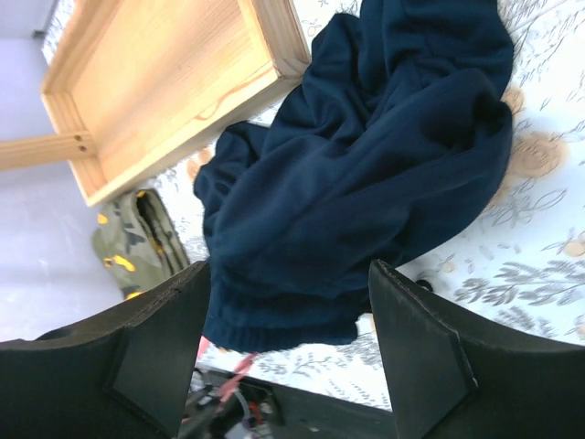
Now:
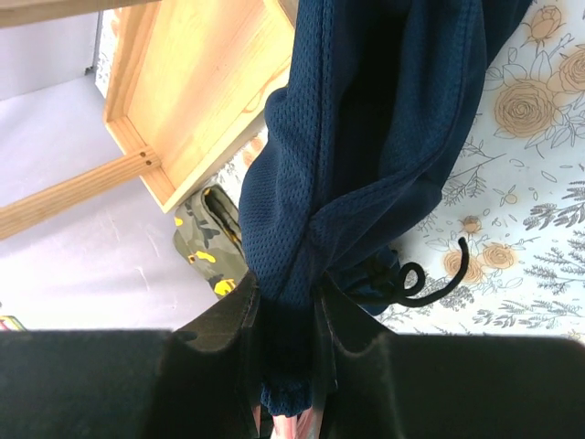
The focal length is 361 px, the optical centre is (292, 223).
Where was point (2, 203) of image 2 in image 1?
out of view
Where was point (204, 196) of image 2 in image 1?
[136, 197]
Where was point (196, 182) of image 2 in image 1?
[130, 180]
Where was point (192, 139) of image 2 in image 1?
[136, 134]
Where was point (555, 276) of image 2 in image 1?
hidden
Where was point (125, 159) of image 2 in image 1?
[56, 138]
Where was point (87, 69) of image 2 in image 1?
[36, 32]
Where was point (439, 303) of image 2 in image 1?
[359, 358]
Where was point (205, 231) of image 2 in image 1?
[129, 236]
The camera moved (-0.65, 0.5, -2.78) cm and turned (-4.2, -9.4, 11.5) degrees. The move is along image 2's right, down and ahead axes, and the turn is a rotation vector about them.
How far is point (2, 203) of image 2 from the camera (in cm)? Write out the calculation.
Same point in image 1: out of view, so can't triangulate
Depth by eye ~ 71.0 cm
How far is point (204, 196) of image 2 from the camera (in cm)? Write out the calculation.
Same point in image 1: (136, 197)
Lens distortion: small
With the camera's turn undone = (136, 197) rotated by (4.2, 9.4, -11.5) degrees = (197, 197)
Shift in x = 197 - 204 = -7 px, too small to triangulate
Depth by eye ~ 63.8 cm
